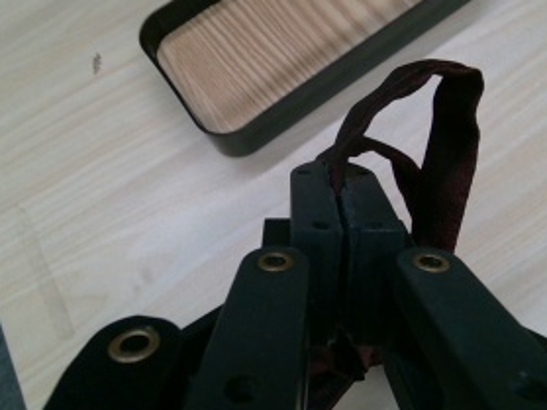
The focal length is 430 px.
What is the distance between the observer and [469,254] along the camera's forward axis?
20.5cm

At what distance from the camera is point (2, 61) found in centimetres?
30.4

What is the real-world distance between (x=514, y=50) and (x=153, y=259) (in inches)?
9.22

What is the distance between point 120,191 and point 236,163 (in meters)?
0.070

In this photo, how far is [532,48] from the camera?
0.230 m

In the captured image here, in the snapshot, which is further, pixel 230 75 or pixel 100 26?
pixel 100 26

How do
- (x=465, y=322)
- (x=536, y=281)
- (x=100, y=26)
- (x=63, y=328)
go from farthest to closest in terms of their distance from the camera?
(x=100, y=26) > (x=63, y=328) > (x=536, y=281) > (x=465, y=322)

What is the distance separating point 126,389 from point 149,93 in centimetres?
24.3

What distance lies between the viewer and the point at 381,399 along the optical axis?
0.195 m

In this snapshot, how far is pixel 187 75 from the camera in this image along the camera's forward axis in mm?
257

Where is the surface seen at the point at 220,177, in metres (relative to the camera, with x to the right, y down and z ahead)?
(-0.030, -0.016, 0.244)

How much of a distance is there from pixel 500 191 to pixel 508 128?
3.6 cm

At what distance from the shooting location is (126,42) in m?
0.288

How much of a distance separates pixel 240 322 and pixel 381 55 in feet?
0.695

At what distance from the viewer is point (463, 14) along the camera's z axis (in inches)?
9.59

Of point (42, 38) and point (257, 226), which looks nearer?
point (257, 226)

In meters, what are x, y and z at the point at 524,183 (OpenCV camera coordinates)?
(0.129, -0.011, 0.210)

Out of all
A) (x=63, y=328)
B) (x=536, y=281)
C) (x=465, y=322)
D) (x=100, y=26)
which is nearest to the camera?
(x=465, y=322)

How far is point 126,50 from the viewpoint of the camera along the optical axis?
0.286m

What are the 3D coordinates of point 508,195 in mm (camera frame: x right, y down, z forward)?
(120, -5, 210)

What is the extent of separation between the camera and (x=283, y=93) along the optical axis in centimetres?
24.1

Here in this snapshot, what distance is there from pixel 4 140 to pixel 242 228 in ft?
0.566

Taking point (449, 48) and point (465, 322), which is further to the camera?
point (449, 48)
